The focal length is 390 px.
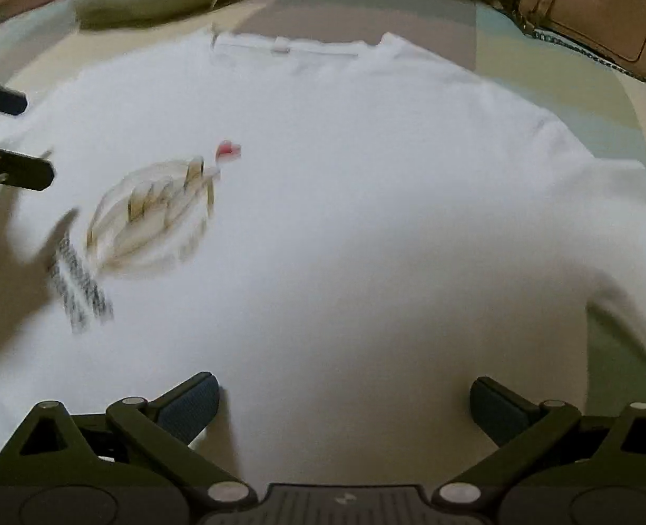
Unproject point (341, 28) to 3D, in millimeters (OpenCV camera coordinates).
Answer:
(15, -229, 334)

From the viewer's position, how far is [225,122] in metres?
0.242

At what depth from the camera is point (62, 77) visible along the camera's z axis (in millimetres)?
340

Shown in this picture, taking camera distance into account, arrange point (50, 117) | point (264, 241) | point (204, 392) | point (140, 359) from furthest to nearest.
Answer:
1. point (50, 117)
2. point (264, 241)
3. point (140, 359)
4. point (204, 392)

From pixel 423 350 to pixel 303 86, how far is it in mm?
205

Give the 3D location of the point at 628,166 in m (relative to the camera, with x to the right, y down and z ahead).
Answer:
(0.215, -0.073, 0.211)

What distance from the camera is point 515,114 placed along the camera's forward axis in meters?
0.243

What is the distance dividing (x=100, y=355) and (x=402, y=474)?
138 mm

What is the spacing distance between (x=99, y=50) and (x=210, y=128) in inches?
11.57

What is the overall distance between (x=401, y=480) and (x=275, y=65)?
0.960 feet

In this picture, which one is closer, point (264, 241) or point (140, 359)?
point (140, 359)

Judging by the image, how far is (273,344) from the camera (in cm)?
15.5

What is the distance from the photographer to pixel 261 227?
0.621 feet

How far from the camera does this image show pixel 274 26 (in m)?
0.344

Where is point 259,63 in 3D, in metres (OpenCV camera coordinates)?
(-0.053, -0.162, 0.288)

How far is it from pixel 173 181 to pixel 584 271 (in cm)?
22.9

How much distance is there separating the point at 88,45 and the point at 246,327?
484 millimetres

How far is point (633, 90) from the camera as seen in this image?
301 millimetres

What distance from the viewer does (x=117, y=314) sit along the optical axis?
165 millimetres

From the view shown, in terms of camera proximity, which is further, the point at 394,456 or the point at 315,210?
the point at 315,210

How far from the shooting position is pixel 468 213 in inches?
7.48

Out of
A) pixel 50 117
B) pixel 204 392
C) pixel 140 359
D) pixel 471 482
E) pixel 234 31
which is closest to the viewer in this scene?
pixel 471 482

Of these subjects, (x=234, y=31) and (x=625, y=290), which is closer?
(x=625, y=290)
